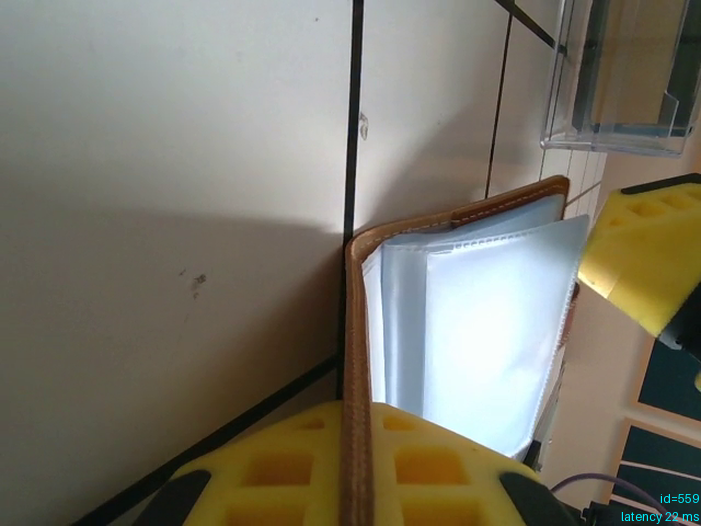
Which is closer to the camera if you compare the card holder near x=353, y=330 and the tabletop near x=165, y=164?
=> the tabletop
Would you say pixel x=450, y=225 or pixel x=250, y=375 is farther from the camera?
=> pixel x=450, y=225
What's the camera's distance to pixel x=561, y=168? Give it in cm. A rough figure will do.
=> 31 centimetres
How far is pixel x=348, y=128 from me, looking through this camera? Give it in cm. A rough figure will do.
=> 9 centimetres
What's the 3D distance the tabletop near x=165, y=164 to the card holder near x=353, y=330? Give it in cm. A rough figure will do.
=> 5 centimetres
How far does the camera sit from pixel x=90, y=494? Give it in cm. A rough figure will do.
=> 6 centimetres
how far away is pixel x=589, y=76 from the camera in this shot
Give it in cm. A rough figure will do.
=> 23 centimetres
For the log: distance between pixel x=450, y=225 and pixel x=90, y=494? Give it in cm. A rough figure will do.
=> 11 centimetres
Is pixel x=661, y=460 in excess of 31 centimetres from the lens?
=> yes
